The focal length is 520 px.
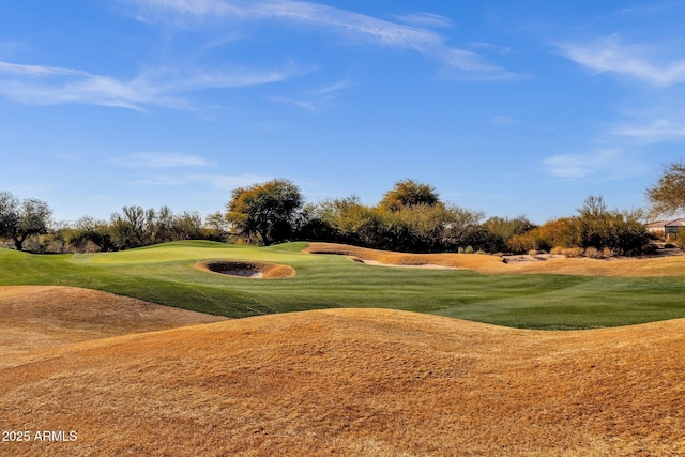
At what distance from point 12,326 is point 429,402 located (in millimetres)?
11797

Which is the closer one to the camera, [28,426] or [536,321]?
[28,426]

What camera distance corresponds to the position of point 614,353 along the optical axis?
6879 millimetres

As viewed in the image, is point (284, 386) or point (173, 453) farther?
point (284, 386)

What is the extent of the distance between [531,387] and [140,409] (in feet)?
15.5

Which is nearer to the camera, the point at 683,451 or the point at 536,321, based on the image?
the point at 683,451

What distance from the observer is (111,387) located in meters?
7.00

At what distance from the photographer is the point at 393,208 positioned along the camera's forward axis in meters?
60.5

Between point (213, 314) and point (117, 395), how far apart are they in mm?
8539

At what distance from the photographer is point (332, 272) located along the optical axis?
78.5 feet

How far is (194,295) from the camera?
16.5 metres

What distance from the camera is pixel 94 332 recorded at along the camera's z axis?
519 inches

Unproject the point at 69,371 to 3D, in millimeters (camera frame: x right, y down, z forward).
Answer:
(-4194, 2199, 7930)

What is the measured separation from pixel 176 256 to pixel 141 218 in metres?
24.2

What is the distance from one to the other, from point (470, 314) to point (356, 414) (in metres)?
9.08

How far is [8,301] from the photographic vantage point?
49.8 feet

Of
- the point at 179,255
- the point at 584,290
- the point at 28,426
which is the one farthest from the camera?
the point at 179,255

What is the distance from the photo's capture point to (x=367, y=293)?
18.2m

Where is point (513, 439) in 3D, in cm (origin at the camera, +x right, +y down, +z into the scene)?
(171, 212, 519)

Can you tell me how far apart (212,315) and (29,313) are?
196 inches

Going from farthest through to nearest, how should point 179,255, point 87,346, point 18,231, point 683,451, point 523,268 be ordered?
point 18,231, point 179,255, point 523,268, point 87,346, point 683,451

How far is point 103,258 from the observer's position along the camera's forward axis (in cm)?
3067

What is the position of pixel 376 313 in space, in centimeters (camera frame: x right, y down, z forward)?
(71, 177, 1083)
